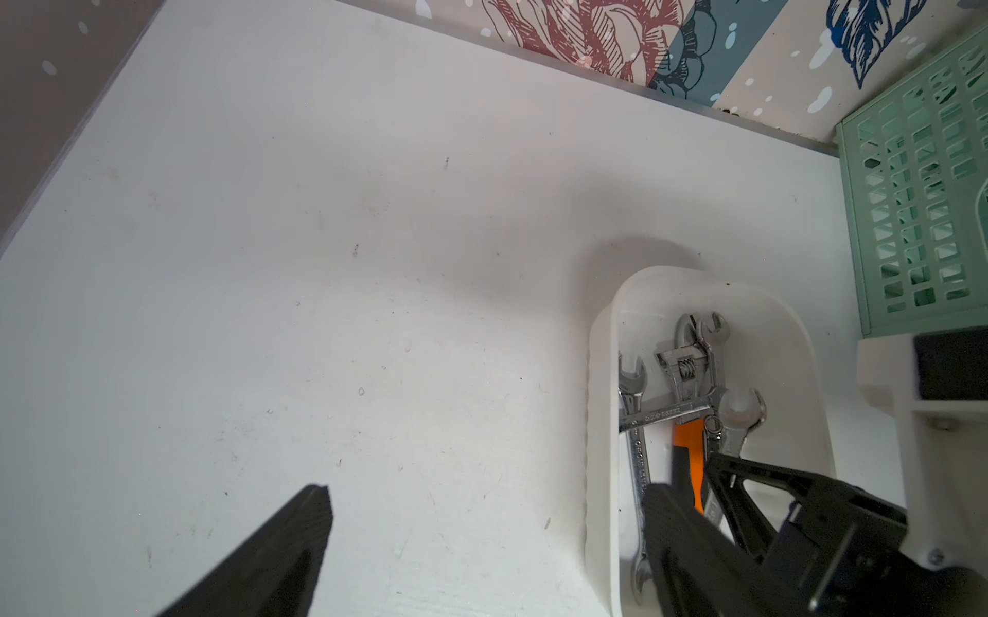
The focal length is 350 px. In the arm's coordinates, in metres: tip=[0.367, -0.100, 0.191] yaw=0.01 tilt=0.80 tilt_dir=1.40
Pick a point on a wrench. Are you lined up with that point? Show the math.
Wrench: pixel (633, 382)
Going straight down, the gripper lands at: (446, 448)
Gap right in the image ≈ 0.160 m
Gap up in the image ≈ 0.048 m
Image right, in the arm's axes = (cos(yaw), sin(yaw)) = (cos(0.01), sin(0.01)) = (1.000, 0.010)
Image up, in the arm's axes = (-sin(yaw), cos(yaw)) = (-0.010, 1.000)
Move = gap right × image right + gap up × image up = 0.160 × (1.000, 0.010) + 0.048 × (-0.010, 1.000) = (0.160, 0.050) m
Target = tip + move = (0.367, -0.100) + (0.160, 0.050) = (0.527, -0.050) m
Length of the move = √(0.160² + 0.050²) = 0.168 m
Lined up (within 0.02 m)? 0.168 ≥ 0.02, so no
